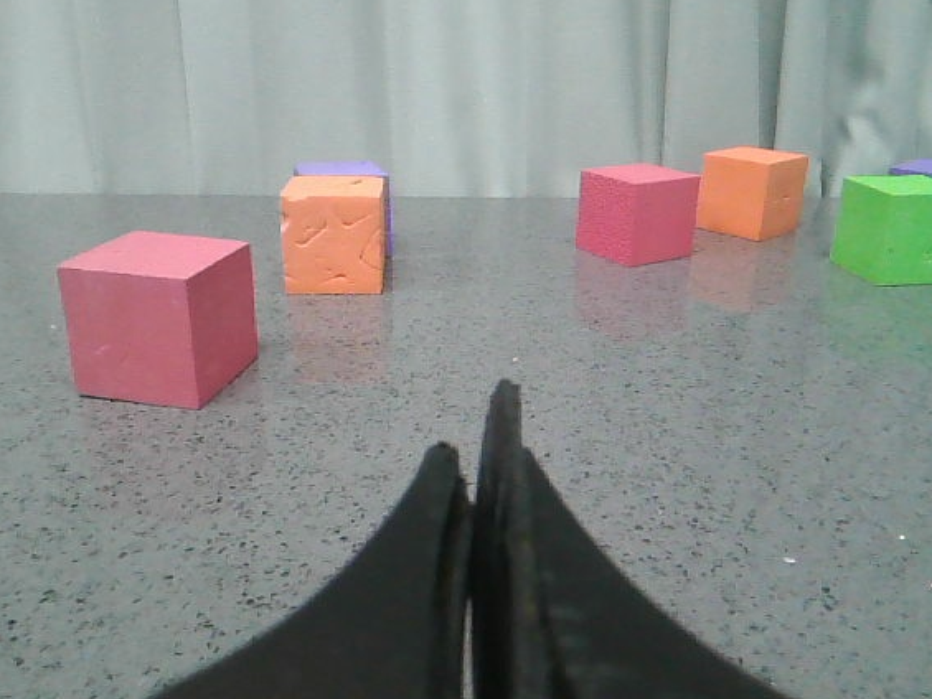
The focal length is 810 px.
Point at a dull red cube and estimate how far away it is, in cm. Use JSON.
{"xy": [157, 317], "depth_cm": 34.4}
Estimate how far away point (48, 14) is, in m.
0.70
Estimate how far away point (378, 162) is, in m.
0.77
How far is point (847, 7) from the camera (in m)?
0.76
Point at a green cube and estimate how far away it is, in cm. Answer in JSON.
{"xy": [904, 229], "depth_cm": 52.5}
